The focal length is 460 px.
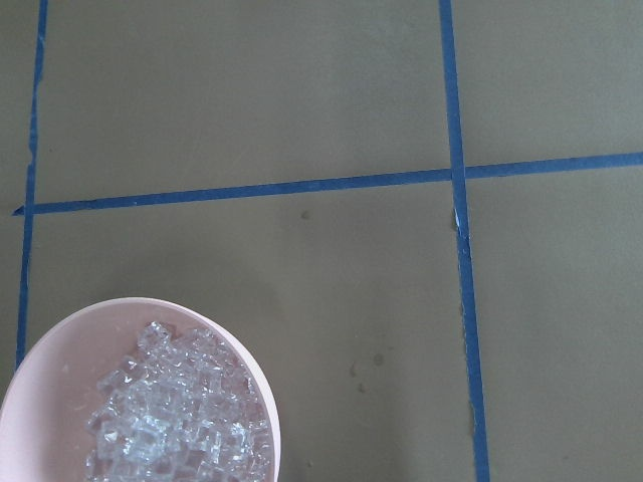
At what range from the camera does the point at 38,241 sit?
447 mm

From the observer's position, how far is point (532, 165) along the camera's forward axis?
1.232 feet

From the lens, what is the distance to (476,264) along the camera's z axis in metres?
0.37

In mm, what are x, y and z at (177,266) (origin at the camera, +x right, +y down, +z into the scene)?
(-131, 24, 418)

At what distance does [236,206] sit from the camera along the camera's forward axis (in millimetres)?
416

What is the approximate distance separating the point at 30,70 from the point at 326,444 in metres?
0.47

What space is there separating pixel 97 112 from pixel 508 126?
382mm

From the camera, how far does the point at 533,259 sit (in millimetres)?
366

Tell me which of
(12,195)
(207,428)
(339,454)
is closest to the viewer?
(207,428)

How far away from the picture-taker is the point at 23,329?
0.44 meters

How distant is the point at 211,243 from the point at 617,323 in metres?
0.33

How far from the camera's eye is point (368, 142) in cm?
40.2

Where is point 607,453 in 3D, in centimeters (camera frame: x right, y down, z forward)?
(20.8, 15.7, 33.8)

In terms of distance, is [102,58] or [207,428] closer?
[207,428]

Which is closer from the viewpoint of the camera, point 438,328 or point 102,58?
point 438,328

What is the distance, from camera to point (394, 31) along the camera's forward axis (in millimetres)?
412

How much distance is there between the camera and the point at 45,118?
46.5cm

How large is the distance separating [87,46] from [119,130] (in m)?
0.10

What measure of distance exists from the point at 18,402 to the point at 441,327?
31.7 centimetres

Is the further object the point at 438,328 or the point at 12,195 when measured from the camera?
the point at 12,195

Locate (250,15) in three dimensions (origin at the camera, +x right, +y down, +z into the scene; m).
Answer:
(-0.068, -0.212, 0.440)

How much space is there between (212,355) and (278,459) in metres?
0.10

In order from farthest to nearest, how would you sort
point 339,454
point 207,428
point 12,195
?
point 12,195 > point 339,454 > point 207,428
